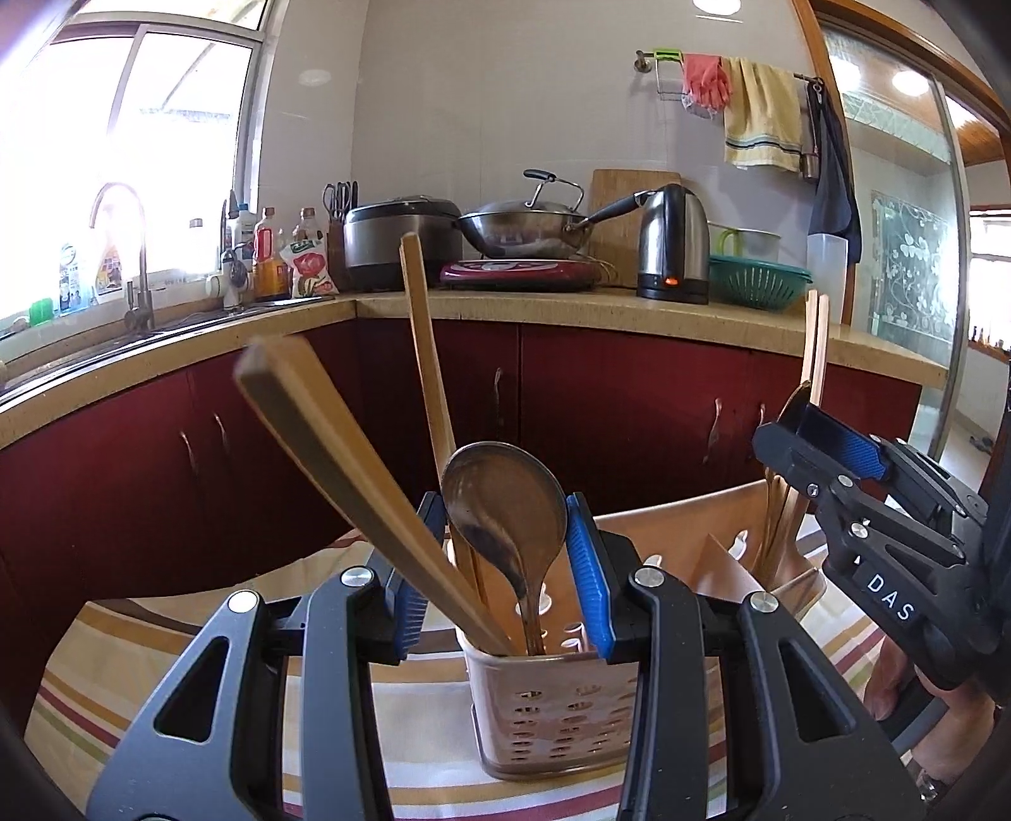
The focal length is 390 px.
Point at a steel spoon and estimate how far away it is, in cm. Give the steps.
Position in the image: (506, 499)
Opposite edges: (486, 560), (566, 511)
Apparent span = √((566 − 486)² + (560 − 511)²) = 94 px
Actual span ≈ 2.9 cm
Depth = focal length × actual span / apparent span = 390 × 2.9 / 94 = 12.0 cm
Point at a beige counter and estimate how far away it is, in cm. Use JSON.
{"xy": [569, 310], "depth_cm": 56.1}
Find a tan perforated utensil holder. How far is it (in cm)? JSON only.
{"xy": [556, 714], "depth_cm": 10.6}
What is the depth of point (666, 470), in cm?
58.4
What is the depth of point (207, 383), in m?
0.441
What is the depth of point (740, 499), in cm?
16.3
